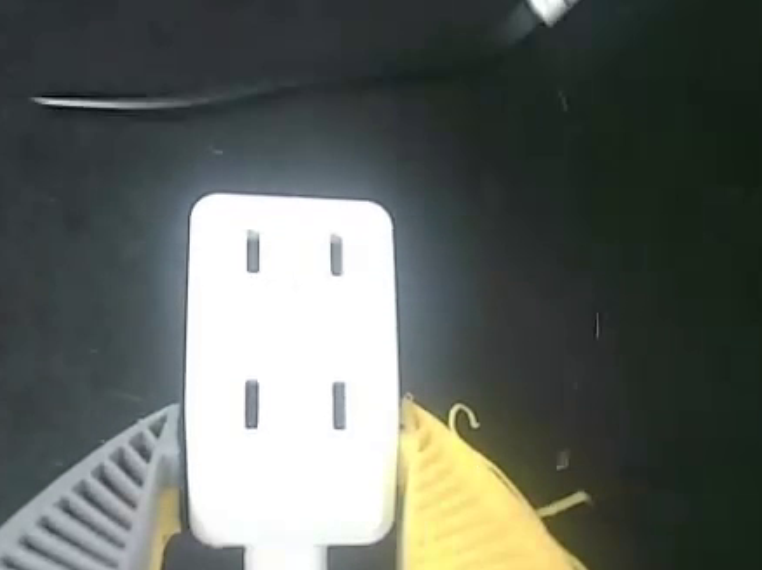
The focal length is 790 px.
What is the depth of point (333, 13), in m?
0.197
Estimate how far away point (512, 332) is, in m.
0.209
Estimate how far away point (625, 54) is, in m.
0.195
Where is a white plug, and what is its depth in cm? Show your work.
Location: (291, 313)
Edge pixels: (185, 397), (397, 397)
Span in pixels = 397 - 185 = 212 px
Physical span: about 3.3 cm
Depth = focal length * physical span / span in pixels = 790 * 3.3 / 212 = 12.3 cm
